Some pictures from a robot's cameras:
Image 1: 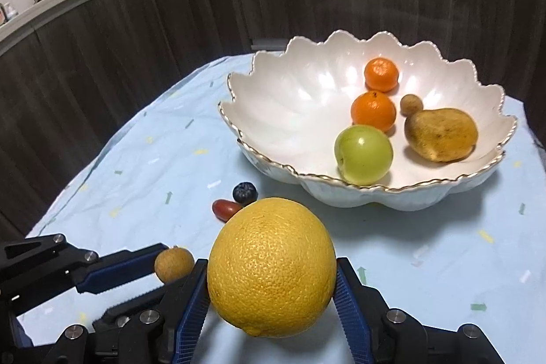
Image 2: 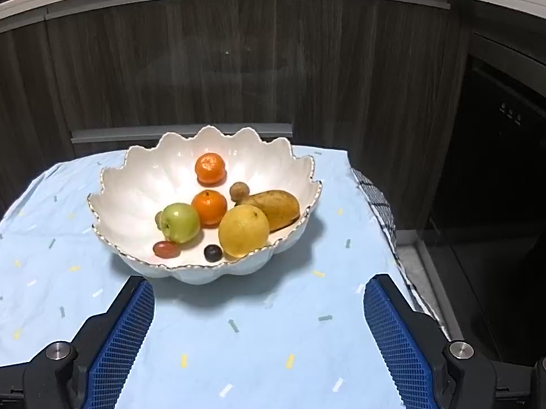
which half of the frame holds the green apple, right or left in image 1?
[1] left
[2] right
[2] right
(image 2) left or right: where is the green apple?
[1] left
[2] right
[1] left
